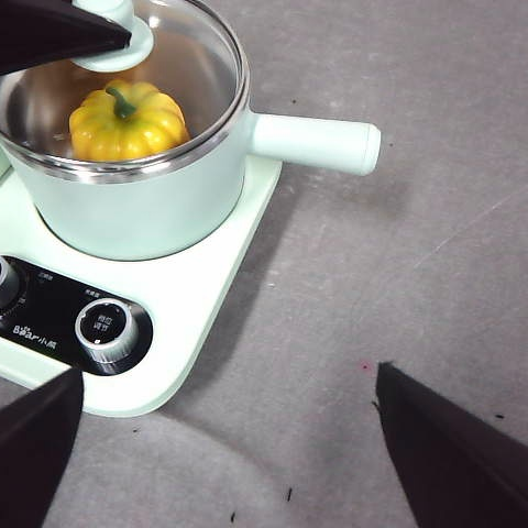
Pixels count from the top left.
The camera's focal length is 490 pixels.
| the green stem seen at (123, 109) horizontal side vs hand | Left. |
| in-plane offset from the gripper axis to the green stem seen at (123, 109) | Left 0.07 meters, then up 0.05 meters. |
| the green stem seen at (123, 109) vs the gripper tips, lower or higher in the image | Higher. |
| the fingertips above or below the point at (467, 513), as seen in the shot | Above. |
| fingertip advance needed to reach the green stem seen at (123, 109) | 0.24 meters. |
